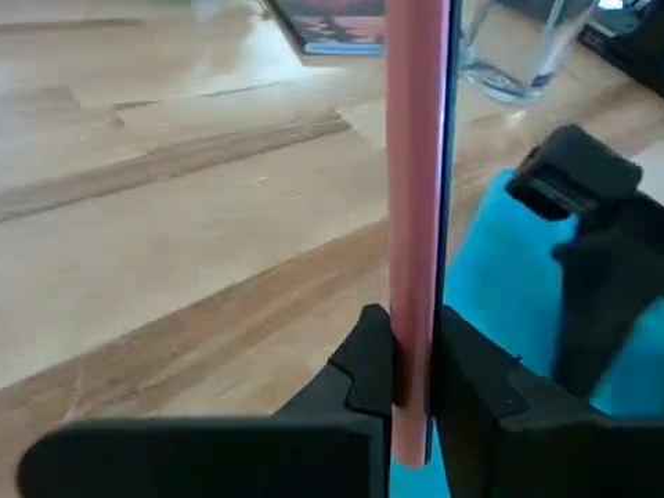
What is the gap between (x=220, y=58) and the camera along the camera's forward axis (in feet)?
1.019

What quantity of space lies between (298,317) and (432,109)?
0.146m

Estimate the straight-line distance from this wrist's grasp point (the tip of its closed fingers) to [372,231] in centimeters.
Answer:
13.5

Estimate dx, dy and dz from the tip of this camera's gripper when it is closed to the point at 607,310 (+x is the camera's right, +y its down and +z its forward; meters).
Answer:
(0.088, 0.004, 0.057)

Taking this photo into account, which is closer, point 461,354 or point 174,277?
point 461,354

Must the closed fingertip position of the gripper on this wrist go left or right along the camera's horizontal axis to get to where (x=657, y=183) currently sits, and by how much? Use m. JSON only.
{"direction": "right", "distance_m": 0.252}

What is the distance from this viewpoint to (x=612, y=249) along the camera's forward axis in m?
0.164

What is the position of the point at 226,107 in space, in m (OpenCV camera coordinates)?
(-0.064, -0.086, 0.279)

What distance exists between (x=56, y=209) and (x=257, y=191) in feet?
0.294

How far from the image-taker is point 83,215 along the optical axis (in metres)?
0.208

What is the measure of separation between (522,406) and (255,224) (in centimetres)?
18.1

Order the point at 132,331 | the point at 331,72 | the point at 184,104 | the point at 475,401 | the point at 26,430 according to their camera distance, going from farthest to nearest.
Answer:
1. the point at 331,72
2. the point at 184,104
3. the point at 132,331
4. the point at 26,430
5. the point at 475,401

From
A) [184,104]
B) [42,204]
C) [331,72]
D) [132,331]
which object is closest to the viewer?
[132,331]

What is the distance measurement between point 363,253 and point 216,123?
0.385 feet

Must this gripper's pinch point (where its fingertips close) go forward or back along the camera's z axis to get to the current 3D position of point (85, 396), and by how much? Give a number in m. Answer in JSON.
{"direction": "forward", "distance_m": 0.055}

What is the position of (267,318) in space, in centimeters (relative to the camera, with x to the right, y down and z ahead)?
(-2.7, 3.0, 19.7)

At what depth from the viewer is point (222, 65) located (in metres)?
0.306

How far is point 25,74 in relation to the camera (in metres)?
0.257

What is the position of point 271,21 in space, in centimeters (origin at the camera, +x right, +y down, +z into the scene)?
(-4.7, -18.0, 36.0)

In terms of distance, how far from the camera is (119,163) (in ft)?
0.755

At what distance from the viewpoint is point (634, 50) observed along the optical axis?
459mm

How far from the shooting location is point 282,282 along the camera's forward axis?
20.9 centimetres

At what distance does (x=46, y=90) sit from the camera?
0.252 m

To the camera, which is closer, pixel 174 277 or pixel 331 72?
pixel 174 277

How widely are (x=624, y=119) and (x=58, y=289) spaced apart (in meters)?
0.477

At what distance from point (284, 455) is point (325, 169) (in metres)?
0.235

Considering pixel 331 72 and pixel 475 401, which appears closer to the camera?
pixel 475 401
